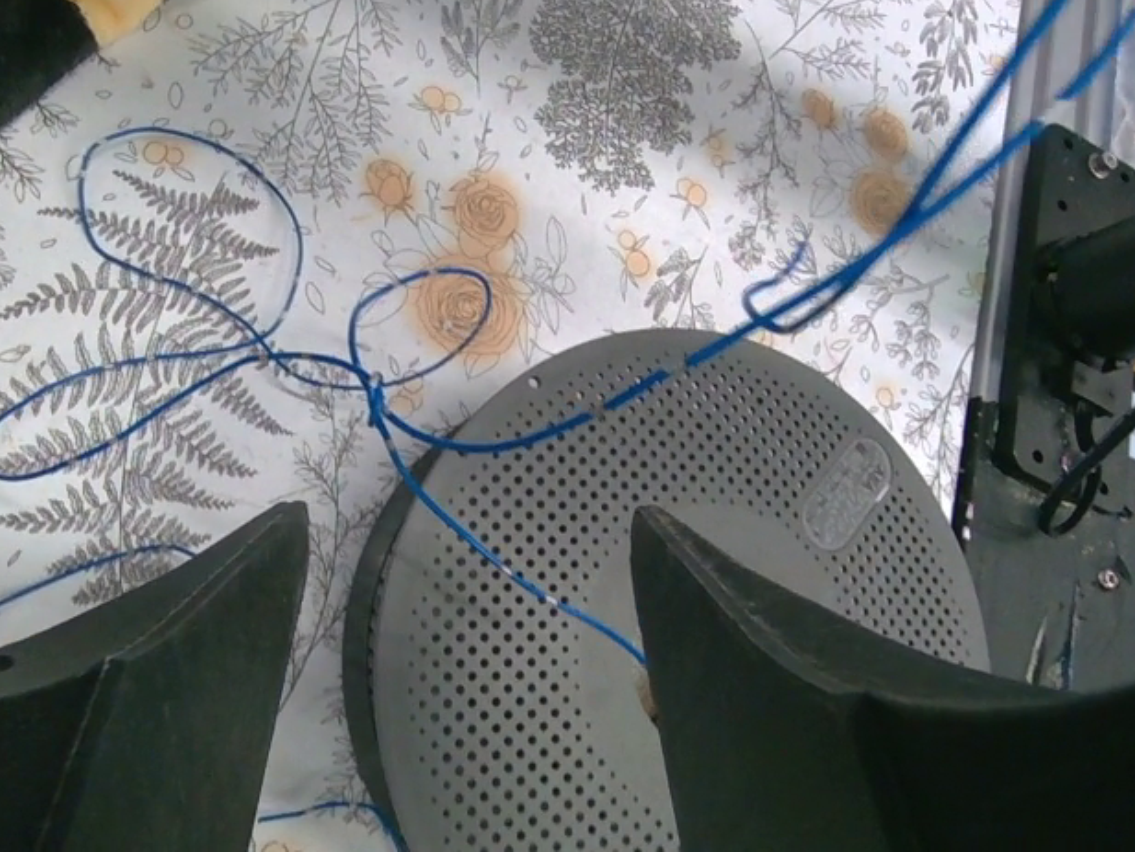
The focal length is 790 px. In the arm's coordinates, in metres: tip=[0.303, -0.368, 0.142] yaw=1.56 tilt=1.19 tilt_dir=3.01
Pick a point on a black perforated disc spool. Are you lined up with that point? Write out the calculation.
Black perforated disc spool: at (508, 751)
Where the gripper would land, going straight down: (403, 558)
Gap right in the image ≈ 0.030 m
Gap up in the image ≈ -0.048 m
Image right, in the arm's axes = (cos(yaw), sin(yaw)) = (cos(1.56), sin(1.56)) = (0.011, 1.000)
Image up, in the arm's axes = (-sin(yaw), cos(yaw)) = (-1.000, 0.011)
Move = gap right * image right + gap up * image up = 0.030 * (0.011, 1.000) + (-0.048) * (-1.000, 0.011) = (0.048, 0.029) m
Target = tip + move = (0.303, -0.368) + (0.048, 0.029) = (0.351, -0.339) m
Distance to move = sqrt(0.048^2 + 0.029^2) = 0.056 m
Lined up (within 0.02 m)? 0.056 >= 0.02, so no
